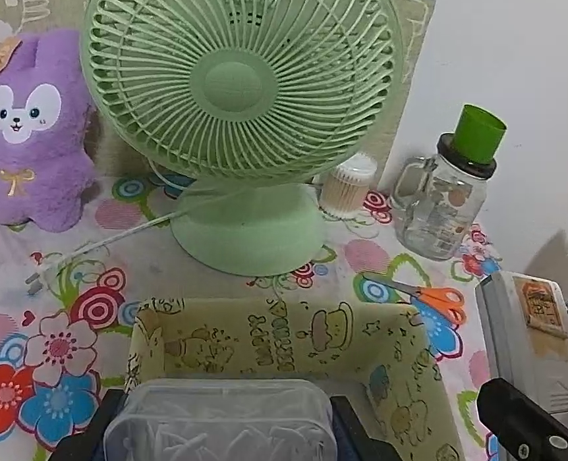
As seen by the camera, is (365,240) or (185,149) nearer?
(185,149)

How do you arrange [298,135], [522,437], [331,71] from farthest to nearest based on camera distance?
1. [298,135]
2. [331,71]
3. [522,437]

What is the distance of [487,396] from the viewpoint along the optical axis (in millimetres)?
133

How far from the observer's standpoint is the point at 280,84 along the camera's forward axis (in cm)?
24.1

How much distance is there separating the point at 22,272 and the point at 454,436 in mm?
420

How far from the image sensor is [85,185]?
1.355ft

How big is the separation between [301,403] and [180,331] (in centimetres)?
18.3

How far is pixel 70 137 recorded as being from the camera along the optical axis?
379mm

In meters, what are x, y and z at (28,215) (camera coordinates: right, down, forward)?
(-0.287, -0.027, 0.395)

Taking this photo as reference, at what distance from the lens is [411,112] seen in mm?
526

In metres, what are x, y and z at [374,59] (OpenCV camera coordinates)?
(0.061, -0.112, 0.243)

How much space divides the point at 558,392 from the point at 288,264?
322mm

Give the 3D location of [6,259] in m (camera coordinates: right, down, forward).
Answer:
(-0.303, 0.022, 0.369)

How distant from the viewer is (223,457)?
86 millimetres

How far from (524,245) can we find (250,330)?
2.341ft

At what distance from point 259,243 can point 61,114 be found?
0.824 ft

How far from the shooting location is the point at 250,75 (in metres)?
0.234

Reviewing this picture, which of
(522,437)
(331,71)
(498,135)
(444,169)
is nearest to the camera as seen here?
(522,437)

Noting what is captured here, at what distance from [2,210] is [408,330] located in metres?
0.438

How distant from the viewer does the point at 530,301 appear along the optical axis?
14.8 centimetres

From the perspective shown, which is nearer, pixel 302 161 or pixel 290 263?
pixel 302 161

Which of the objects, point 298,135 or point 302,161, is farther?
point 302,161

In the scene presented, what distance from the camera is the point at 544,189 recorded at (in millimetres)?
651
